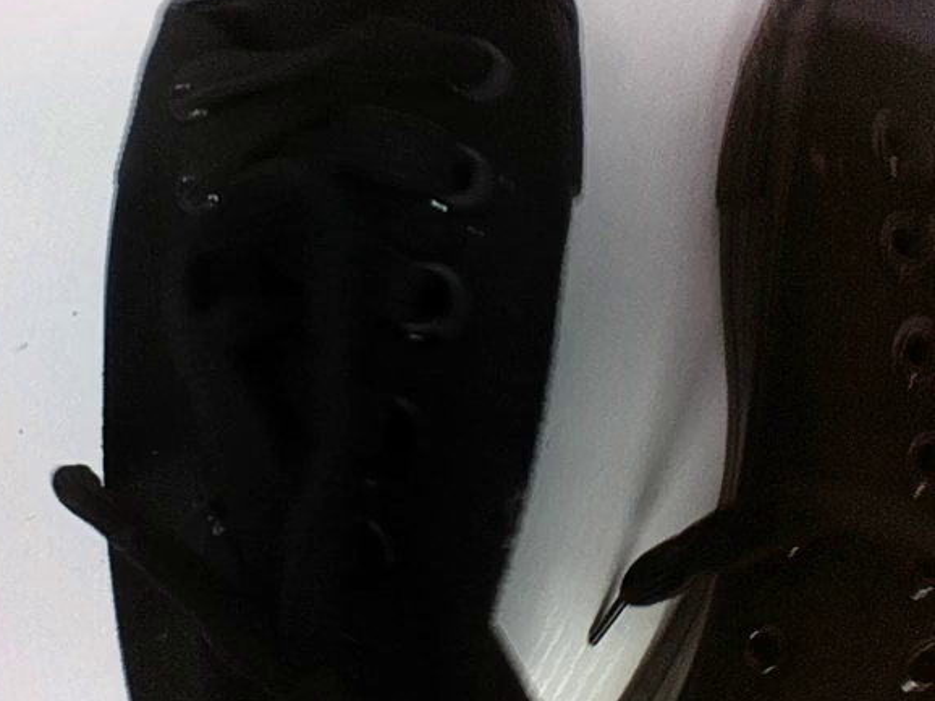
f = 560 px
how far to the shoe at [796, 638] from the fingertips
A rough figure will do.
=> about 7 cm
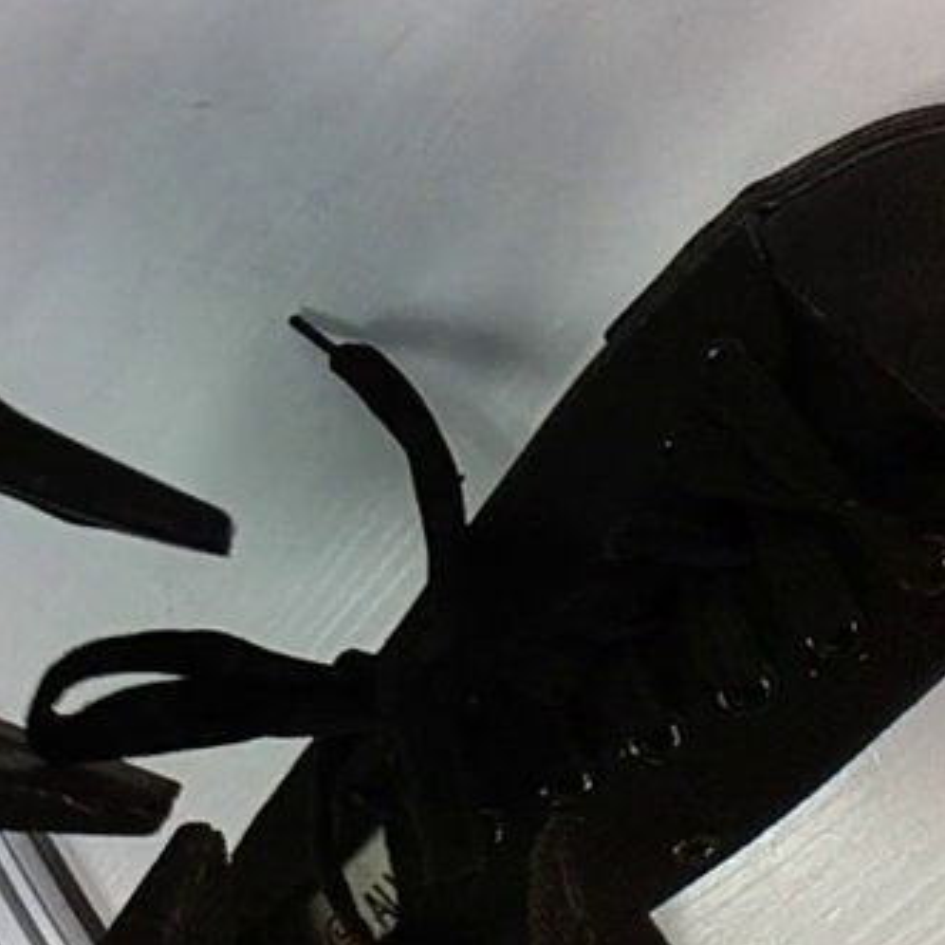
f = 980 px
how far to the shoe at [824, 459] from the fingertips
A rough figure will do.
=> about 8 cm
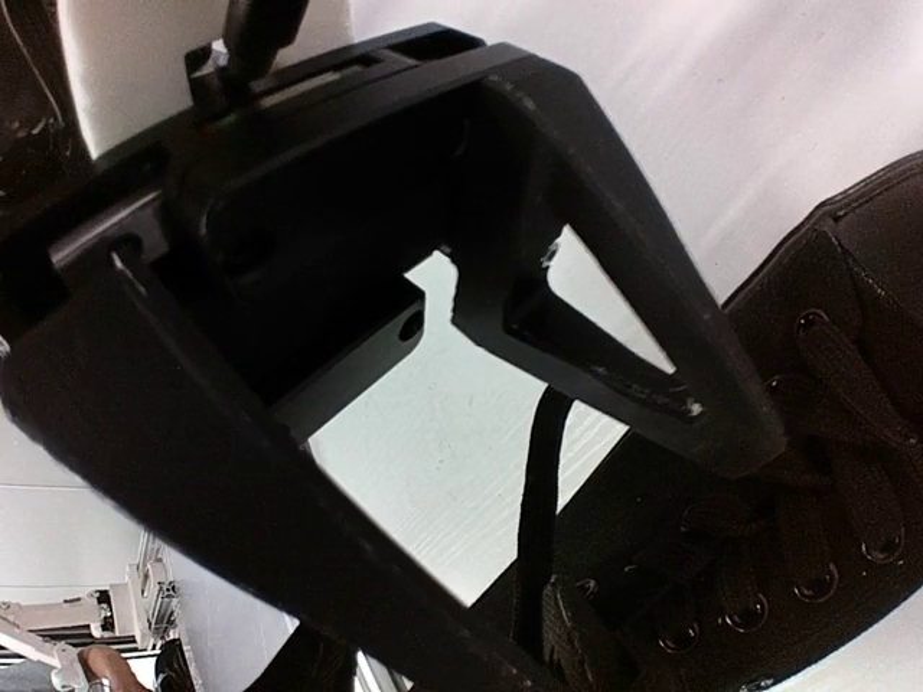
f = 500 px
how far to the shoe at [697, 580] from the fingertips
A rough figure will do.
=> about 5 cm
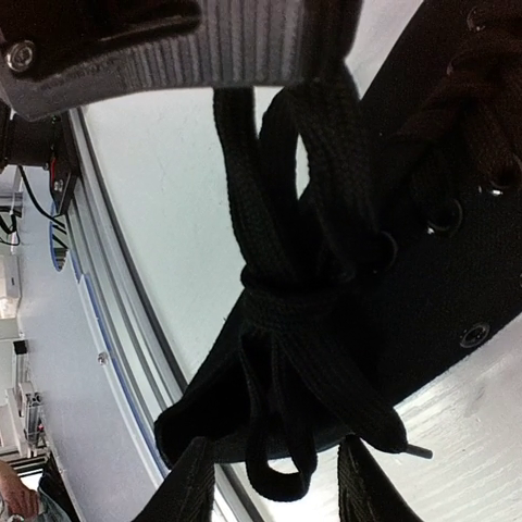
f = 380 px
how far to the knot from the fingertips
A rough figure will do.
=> about 5 cm
